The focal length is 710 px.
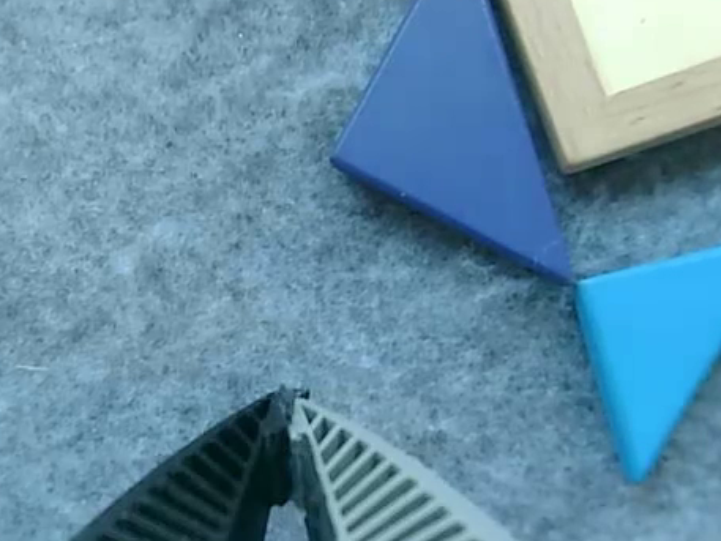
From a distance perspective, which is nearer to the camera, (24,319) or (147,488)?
(147,488)

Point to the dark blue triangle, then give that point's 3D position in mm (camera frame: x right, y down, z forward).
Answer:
[456, 139], at (16, -22, 124)

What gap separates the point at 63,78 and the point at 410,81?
72mm

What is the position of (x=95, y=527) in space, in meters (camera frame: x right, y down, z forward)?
(-0.034, 0.033, 0.088)

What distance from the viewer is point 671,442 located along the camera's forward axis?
12.2 centimetres

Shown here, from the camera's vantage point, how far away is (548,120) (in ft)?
0.402

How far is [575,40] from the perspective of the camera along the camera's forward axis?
123 mm

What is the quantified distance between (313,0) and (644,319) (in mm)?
84

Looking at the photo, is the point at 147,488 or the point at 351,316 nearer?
the point at 147,488

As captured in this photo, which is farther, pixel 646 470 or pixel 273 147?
pixel 273 147

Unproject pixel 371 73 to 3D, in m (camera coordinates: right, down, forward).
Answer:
(0.002, -0.037, 0.137)

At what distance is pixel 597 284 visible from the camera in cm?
11.8

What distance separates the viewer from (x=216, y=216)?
0.451 feet

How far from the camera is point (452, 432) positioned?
12.7cm

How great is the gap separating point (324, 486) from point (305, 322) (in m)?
0.041

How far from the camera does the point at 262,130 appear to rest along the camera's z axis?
138mm

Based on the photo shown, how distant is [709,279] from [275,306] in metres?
0.074

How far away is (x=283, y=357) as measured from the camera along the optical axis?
0.133 m
